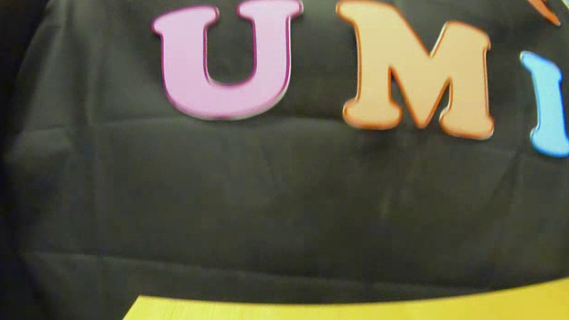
<question>How far apart are the spot at pixel (x=213, y=295) and the spot at pixel (x=69, y=112) in real space, point to point?</question>
<answer>about 22.8 inches</answer>
<question>The spot at pixel (x=30, y=254) and the spot at pixel (x=2, y=214): distance?</question>
<answer>about 6.0 inches</answer>
<question>Find the distance between the spot at pixel (x=2, y=214) and the camera.</question>
<answer>about 17.1 inches</answer>
<question>please estimate depth for the spot at pixel (x=205, y=318)</question>
<answer>about 13.3 inches</answer>
<question>What is the distance between the camera and the spot at pixel (x=213, y=295)?</question>
<answer>about 21.5 inches</answer>
<question>Find the distance between the spot at pixel (x=224, y=293) and the camera.</question>
<answer>about 21.6 inches</answer>
<question>Where along the depth axis is the spot at pixel (x=101, y=312), counting from the camera?</question>
<answer>about 20.6 inches</answer>
